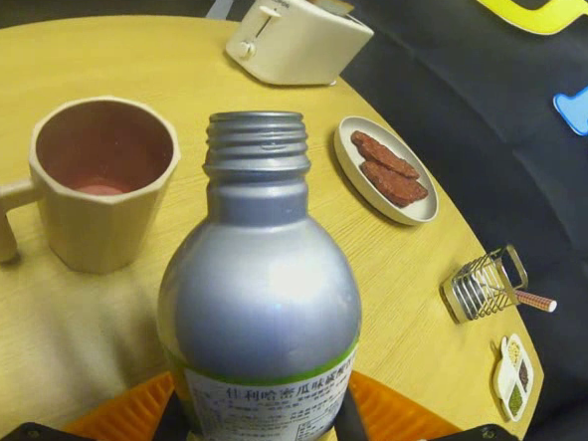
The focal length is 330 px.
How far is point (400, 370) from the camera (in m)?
0.293
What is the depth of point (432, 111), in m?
0.604
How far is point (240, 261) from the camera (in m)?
0.078
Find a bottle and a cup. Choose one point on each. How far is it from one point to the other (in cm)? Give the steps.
Bottle: pixel (260, 293), depth ≈ 7.6 cm
Cup: pixel (104, 153), depth ≈ 22.1 cm
Difference in the image plane ≈ 15.4 cm
Depth difference = 22.1 - 7.6 = 14.5 cm
Distance = sqrt(difference in the image plane^2 + depth difference^2) = sqrt(15.4^2 + 14.5^2) = 21.2 cm
